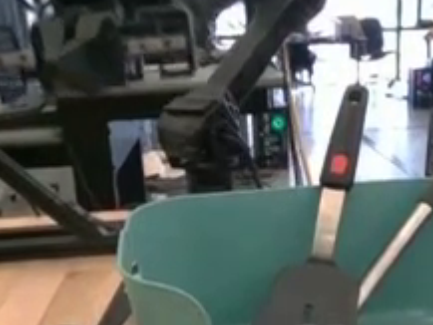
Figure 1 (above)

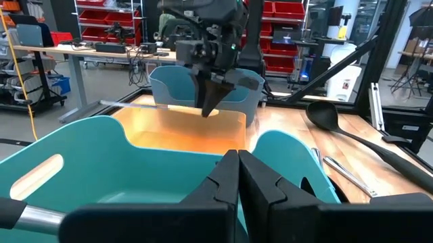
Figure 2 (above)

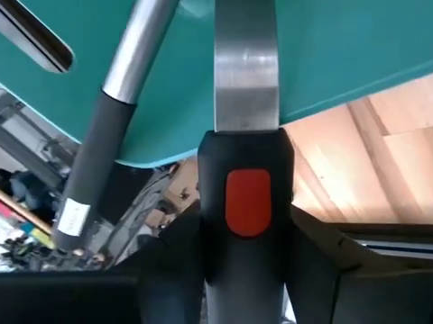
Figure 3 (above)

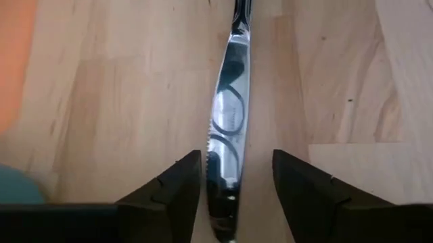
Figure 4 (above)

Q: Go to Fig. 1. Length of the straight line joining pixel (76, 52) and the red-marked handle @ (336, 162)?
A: It's about 220 mm.
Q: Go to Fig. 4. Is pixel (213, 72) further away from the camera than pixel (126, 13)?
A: No.
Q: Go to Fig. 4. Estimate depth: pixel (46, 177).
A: 126 mm.
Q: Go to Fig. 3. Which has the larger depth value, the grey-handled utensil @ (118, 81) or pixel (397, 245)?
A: Farther: pixel (397, 245)
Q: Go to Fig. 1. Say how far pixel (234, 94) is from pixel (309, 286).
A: ~320 mm
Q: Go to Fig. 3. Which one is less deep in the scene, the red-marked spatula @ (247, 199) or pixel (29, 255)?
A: The red-marked spatula @ (247, 199) is closest.
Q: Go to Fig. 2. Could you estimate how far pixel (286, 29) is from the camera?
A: 3854 mm, roughly.
